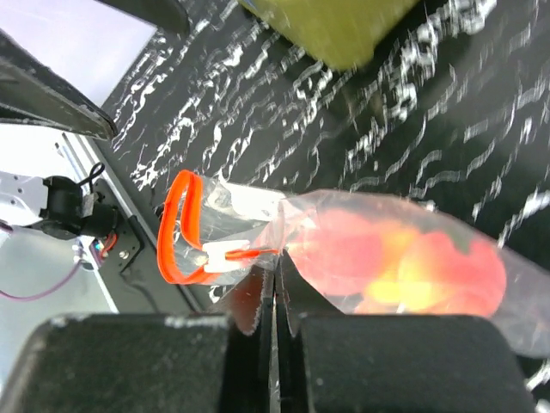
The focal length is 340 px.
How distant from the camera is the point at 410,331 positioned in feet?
0.107

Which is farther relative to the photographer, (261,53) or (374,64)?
(261,53)

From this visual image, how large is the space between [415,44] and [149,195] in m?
0.476

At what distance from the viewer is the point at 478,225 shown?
35.6 centimetres

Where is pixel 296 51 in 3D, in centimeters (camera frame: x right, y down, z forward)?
(2.7, -24.5, 51.6)

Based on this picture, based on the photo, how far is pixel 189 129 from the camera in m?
0.584

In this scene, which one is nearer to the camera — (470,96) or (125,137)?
(470,96)

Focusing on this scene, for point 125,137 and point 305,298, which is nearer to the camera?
point 305,298

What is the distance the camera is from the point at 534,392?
1.007ft

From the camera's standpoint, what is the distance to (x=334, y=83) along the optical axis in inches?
18.60

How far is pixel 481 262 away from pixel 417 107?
0.198 m

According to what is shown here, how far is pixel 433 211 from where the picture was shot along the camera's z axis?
379mm

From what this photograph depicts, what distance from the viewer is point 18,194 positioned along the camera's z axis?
44.9 cm

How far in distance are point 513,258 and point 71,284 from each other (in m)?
0.711

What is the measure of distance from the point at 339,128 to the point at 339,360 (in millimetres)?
448

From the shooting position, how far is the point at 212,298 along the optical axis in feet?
1.605

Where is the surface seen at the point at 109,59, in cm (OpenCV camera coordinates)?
(-36.5, -32.5, 72.0)
